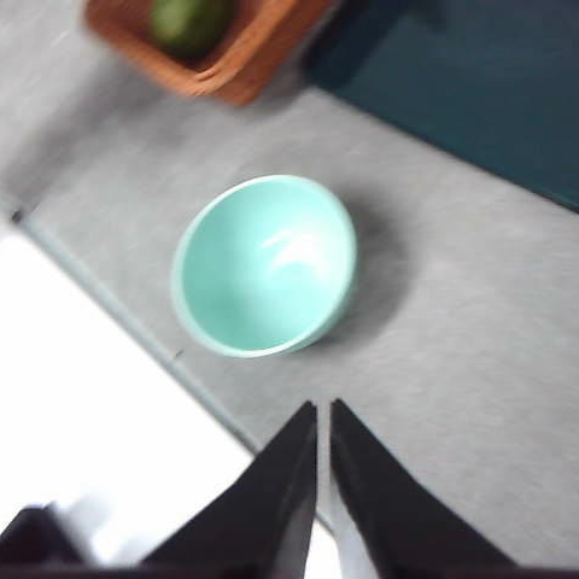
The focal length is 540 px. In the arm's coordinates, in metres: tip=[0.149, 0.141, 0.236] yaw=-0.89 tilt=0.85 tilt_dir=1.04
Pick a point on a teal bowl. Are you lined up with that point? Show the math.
Teal bowl: at (264, 264)
Spot straight below the gripper: (458, 484)
Offset right in the picture: about -0.121 m
Offset up in the picture: about 0.149 m
Picture right, in the arm's axes = (cos(yaw), sin(yaw)) = (cos(-0.89), sin(-0.89)) = (0.629, -0.777)
Picture up, in the arm's axes = (-sin(yaw), cos(yaw)) = (0.777, 0.629)
Move = offset right * picture right + offset up * picture up = -0.121 * (0.629, -0.777) + 0.149 * (0.777, 0.629) = (0.040, 0.188) m
Goal = tip + move = (0.149, 0.141) + (0.040, 0.188) = (0.189, 0.329) m
Distance to move = sqrt(0.040^2 + 0.188^2) = 0.192 m
Lined up (within 0.02 m)? 0.192 >= 0.02, so no
